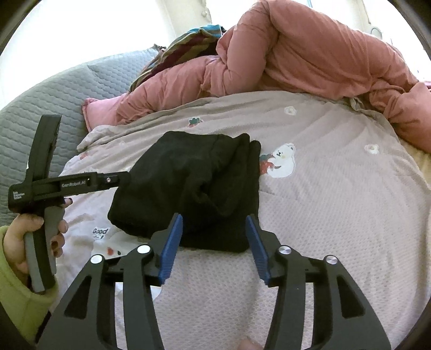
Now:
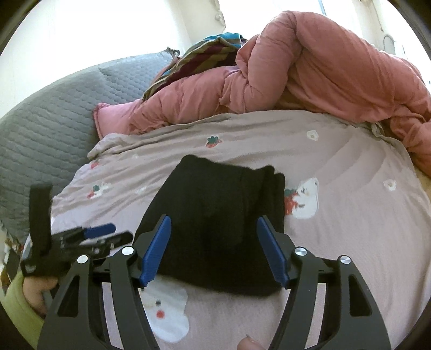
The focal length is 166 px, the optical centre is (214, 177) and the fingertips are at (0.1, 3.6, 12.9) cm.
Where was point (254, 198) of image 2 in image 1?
[225, 161]
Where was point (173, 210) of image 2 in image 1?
[149, 180]
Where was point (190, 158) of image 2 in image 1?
[169, 133]
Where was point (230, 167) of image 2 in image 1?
[205, 137]
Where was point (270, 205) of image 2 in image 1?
[243, 166]
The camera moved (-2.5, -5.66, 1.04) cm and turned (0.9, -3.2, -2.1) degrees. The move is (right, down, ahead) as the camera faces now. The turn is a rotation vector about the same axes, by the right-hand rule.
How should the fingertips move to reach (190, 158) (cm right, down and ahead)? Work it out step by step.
In image 1: (169, 133)
Lens distortion: too large to triangulate
Depth by eye ≈ 34.7 cm
Right of the camera = (x - centre x) * depth / focal length = (190 - 214) * 34.7 / 166 = -5.0 cm
Down from the camera = (y - centre y) * depth / focal length = (158 - 177) * 34.7 / 166 = -4.0 cm
From the fingertips = (right, down, depth) - fingertips = (-5.0, -4.0, 34.7) - (0.1, 3.6, 12.9) = (-5.1, -7.6, 21.8) cm
Between the fingers? no
